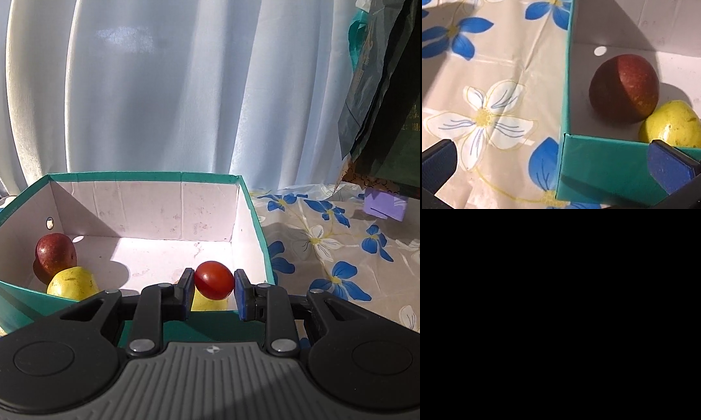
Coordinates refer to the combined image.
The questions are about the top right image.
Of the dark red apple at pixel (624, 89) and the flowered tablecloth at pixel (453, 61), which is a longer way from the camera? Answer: the flowered tablecloth
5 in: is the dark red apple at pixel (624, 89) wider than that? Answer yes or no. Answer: no
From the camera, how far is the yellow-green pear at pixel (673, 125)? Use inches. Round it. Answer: 9 in
